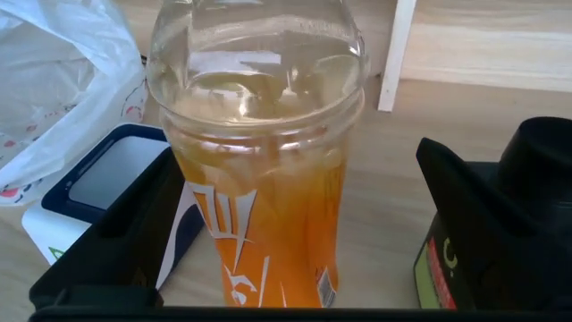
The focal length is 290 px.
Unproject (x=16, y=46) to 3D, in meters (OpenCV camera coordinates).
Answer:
(-0.364, -0.155, 0.400)

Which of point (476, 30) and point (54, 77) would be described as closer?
point (476, 30)

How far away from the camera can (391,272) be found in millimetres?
201

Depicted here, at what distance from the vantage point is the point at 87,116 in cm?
28.4

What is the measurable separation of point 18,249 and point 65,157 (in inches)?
3.43

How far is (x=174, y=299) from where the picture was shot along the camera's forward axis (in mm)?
196

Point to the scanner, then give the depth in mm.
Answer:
[108,179], 212 mm

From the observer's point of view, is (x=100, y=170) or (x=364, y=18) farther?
(x=364, y=18)

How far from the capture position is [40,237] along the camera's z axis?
0.635 ft

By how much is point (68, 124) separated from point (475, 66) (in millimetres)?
473

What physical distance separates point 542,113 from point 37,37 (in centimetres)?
64.0

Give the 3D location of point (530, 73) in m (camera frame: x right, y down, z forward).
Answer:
(0.310, -0.109, 0.364)

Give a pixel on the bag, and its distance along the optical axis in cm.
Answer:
[62, 80], 44.9 cm

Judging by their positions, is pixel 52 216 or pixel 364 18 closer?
pixel 52 216

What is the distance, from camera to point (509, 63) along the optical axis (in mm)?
365

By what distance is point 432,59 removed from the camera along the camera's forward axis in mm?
401

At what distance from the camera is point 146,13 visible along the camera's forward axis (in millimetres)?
505

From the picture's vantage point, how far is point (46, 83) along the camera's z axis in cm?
44.6

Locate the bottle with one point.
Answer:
(259, 179)

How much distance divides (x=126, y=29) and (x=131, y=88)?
69 millimetres
